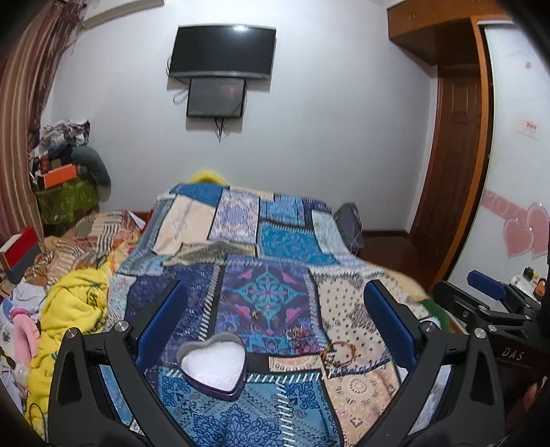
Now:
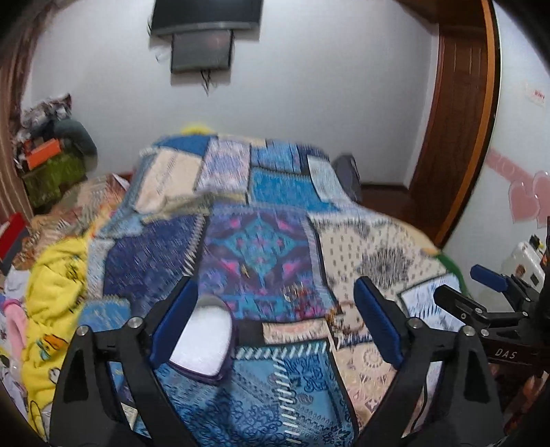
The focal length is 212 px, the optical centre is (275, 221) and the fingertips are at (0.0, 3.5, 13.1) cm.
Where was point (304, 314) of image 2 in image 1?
[302, 350]
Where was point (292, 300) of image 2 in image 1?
[293, 339]
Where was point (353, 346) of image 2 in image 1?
[342, 376]
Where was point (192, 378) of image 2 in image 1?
[209, 394]
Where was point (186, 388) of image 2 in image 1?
[204, 402]
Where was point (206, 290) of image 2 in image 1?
[222, 328]
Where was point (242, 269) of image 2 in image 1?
[253, 313]
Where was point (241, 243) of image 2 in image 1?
[252, 292]
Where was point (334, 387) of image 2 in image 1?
[324, 407]
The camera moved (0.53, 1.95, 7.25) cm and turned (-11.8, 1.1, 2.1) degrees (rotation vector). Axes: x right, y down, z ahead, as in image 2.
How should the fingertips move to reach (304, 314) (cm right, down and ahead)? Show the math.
Same point in image 1: (302, 350)
Lens distortion: too large to triangulate
Depth by eye ≈ 26.4 cm
Right of the camera ≈ 3.9 cm
Down from the camera ≈ 12.5 cm
From the fingertips = (right, down, depth) − fingertips = (3.9, 12.5, 26.4) − (0.0, 3.5, 13.1) = (3.9, 9.0, 13.3) cm
Between the fingers? no
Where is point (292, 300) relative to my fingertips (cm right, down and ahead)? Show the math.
Same point in image 1: (293, 339)
Lens distortion: too large to triangulate
Depth by eye ≈ 28.6 cm
Right of the camera ≈ 2.3 cm
Down from the camera ≈ 11.2 cm
From the fingertips = (right, down, depth) − fingertips = (2.3, 11.2, 28.6) − (0.0, 3.5, 13.1) = (2.3, 7.7, 15.5) cm
Between the fingers? no
